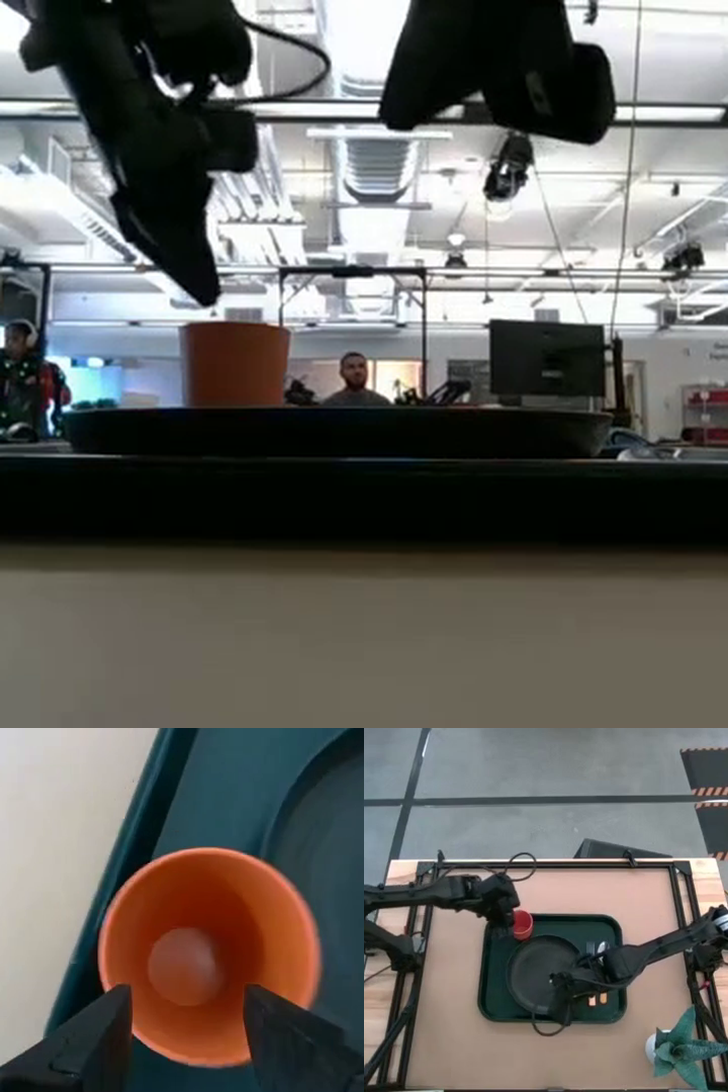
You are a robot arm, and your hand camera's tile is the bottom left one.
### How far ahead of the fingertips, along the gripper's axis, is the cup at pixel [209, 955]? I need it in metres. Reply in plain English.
Along where the gripper points, the separation between its tips and the cup at pixel [209, 955] is 0.095 m.

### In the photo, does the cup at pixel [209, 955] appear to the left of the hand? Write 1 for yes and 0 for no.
0

